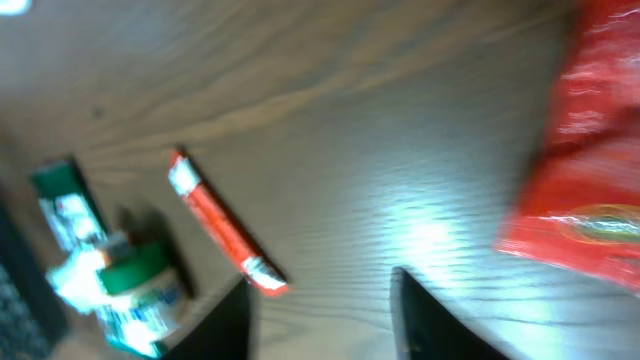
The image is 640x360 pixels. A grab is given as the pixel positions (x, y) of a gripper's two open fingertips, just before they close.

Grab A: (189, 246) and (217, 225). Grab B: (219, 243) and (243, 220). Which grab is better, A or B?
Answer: B

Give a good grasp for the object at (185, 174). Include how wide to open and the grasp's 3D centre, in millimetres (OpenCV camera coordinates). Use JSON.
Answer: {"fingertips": [[209, 236], [240, 210]], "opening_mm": 57, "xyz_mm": [-84, 41, 293]}

